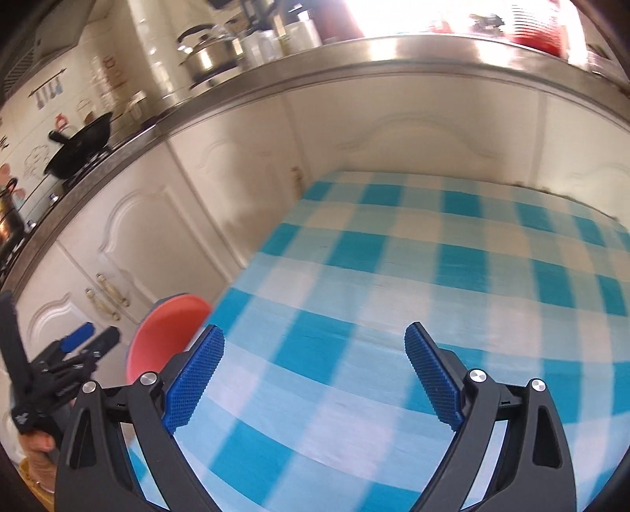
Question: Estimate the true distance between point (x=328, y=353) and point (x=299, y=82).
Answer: 14.8 inches.

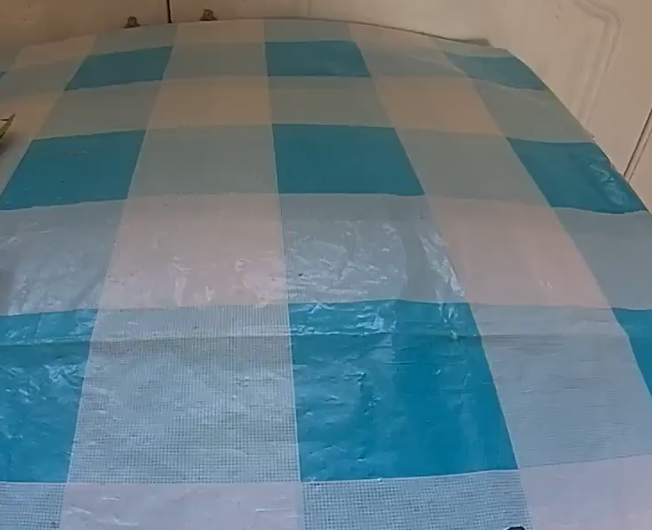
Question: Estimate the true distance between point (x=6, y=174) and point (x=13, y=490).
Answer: 5.3 inches.

